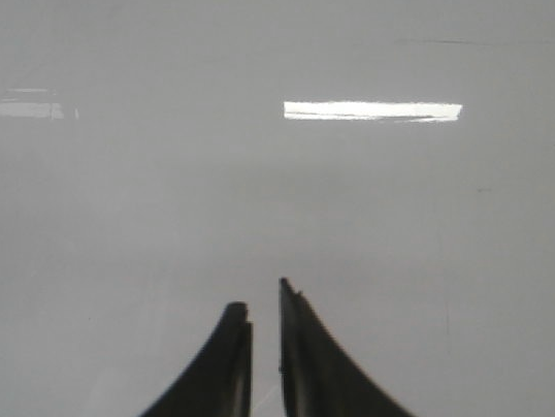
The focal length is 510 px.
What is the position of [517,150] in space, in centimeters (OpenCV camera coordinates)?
(15.9, -3.9, 34.5)

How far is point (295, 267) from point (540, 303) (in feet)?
0.55

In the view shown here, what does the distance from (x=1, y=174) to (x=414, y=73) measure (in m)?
0.31

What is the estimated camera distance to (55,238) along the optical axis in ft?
1.28

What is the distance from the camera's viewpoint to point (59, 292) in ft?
1.30

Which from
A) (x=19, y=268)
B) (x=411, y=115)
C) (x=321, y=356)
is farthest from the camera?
(x=19, y=268)

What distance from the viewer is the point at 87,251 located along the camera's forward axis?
0.39 metres

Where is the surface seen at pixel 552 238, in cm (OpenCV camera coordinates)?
(18.3, 2.0, 35.0)

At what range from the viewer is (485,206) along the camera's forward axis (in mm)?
352

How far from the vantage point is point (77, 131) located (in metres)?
0.38

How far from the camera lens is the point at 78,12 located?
1.190 ft

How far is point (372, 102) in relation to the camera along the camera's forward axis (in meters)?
0.35

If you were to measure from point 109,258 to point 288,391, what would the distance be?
12.04 inches

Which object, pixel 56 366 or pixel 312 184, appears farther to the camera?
pixel 56 366

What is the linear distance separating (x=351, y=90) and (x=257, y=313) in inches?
6.92

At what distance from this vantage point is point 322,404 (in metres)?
0.07

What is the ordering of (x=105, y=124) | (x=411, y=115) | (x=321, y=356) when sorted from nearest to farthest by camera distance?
(x=321, y=356) < (x=411, y=115) < (x=105, y=124)

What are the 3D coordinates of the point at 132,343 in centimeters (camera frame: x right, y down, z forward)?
(-11.4, 10.5, 39.8)

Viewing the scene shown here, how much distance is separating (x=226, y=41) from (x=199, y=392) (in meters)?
0.32

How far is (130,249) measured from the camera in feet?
1.26

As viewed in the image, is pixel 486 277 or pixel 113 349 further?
pixel 113 349

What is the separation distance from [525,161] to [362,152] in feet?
0.35

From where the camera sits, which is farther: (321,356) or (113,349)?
(113,349)
